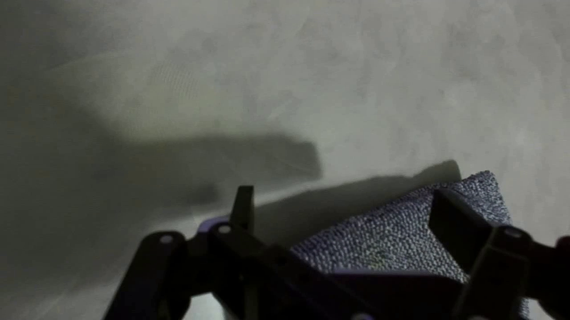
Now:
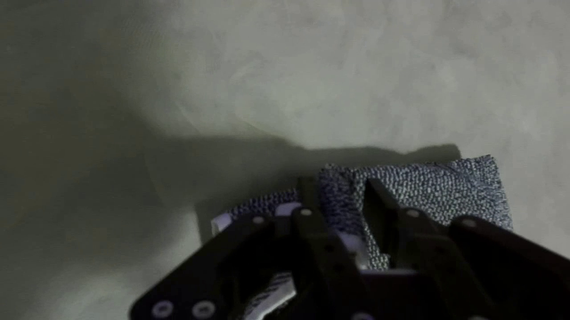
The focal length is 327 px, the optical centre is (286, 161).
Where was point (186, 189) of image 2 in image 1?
hidden
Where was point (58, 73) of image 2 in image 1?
[101, 131]
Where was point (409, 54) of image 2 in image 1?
[421, 82]
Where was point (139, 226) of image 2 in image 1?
hidden
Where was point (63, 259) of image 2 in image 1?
out of view
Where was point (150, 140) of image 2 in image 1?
[195, 190]
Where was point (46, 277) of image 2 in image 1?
out of view
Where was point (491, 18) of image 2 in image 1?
[488, 42]
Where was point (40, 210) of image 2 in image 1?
[93, 276]
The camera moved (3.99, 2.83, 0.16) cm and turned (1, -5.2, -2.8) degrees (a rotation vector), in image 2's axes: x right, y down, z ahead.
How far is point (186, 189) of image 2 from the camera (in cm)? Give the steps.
Match in image 1: hidden, so can't triangulate
Depth by eye ≈ 18.3 cm
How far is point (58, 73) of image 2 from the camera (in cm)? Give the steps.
Match in image 1: (101, 131)
Lens distortion: small
Corrected for the turn = (101, 131) rotated by (-1, 5.2, 2.8) degrees = (140, 130)
Disparity in x = 140 − 58 = 82 px
Pixels from centre = 140 − 286 = -146 px
Depth = (focal length × move right − pixels from centre × move ahead) ÷ disparity = (327 × 3.99 − (-146) × 0.16) ÷ 82 = (1304.73 − (-23.36)) ÷ 82 = 1328.09 ÷ 82 = 16.2 cm
